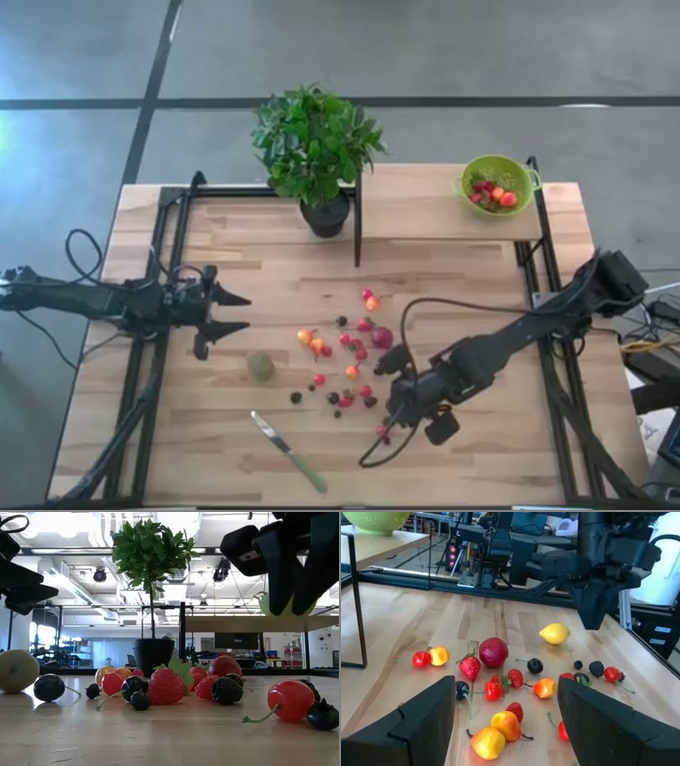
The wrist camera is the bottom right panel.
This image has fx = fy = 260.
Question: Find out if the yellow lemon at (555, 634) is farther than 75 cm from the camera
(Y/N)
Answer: N

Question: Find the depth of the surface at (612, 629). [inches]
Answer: About 26.4 in

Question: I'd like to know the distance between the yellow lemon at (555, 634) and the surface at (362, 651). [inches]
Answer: About 13.9 in

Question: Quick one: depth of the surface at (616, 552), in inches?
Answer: About 13.2 in

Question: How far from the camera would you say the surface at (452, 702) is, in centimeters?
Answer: About 9.5 cm

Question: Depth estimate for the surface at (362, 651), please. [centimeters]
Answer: About 34.6 cm

